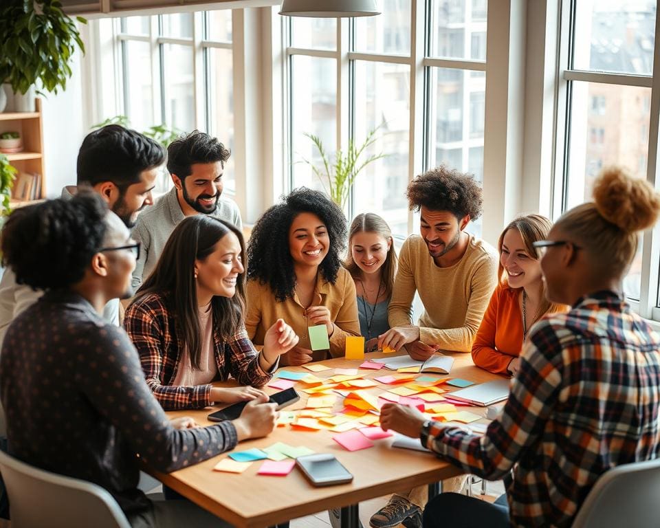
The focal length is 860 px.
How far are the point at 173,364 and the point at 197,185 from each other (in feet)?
4.08

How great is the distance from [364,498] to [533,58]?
97.9 inches

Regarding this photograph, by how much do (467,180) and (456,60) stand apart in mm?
1158

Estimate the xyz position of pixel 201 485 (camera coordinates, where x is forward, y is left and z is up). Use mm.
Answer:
(2047, 308, -531)

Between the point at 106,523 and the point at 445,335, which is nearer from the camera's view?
the point at 106,523

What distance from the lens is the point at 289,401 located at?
8.54 feet

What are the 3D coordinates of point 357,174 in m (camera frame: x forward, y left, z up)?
(5.29, -0.17, 0.56)

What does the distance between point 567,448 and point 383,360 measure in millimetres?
1226

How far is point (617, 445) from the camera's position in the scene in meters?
1.94

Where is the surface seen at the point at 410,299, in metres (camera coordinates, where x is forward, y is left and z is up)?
(3.66, -0.34, -0.15)

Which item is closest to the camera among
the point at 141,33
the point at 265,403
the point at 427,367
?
the point at 265,403

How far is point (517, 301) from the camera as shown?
302 cm

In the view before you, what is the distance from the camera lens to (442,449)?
215 cm

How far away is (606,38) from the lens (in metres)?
3.70

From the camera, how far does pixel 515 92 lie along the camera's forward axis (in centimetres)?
391

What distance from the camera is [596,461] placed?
192 cm

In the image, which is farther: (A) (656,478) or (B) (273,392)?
(B) (273,392)

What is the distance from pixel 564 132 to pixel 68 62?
4.87 meters

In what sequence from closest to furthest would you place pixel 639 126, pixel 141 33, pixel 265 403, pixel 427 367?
pixel 265 403
pixel 427 367
pixel 639 126
pixel 141 33

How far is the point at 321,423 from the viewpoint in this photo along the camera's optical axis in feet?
8.04

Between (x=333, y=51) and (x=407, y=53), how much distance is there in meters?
0.66

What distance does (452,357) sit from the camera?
3.14 m
